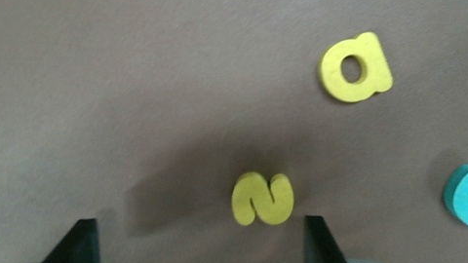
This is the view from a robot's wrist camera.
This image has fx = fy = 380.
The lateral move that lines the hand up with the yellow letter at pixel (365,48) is 6.5 centimeters right.
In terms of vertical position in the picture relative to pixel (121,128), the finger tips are further down.
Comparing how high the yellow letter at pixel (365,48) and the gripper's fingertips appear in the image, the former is higher.
